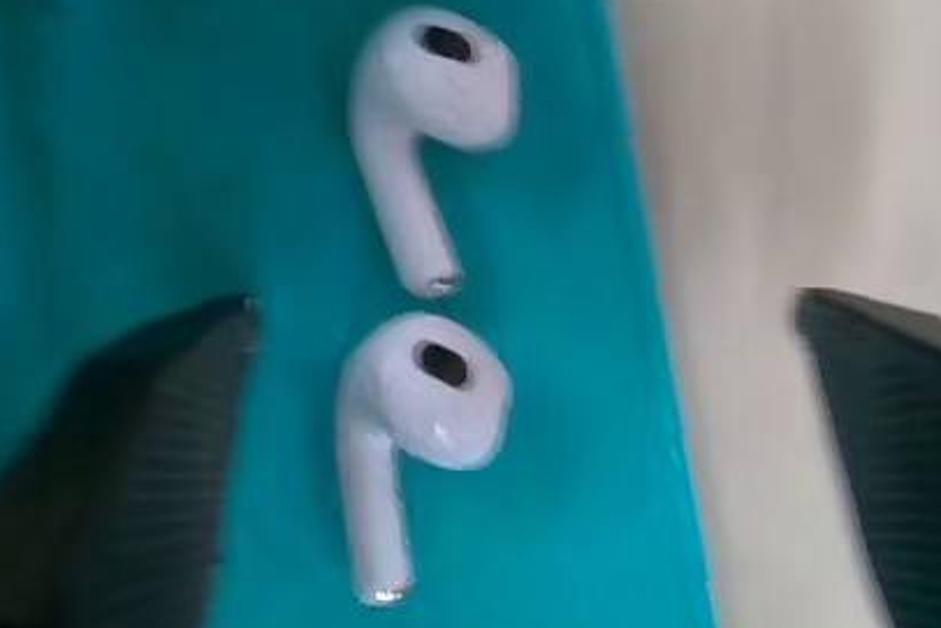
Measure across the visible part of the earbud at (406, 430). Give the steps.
Actual size ≈ 3.0 cm
Edge pixels: (345, 527), (470, 331)
Size in the image = √((470 - 345)² + (527 - 331)²) = 232 px
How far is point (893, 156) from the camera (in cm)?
14.3
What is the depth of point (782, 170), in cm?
13.9
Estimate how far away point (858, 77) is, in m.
0.142
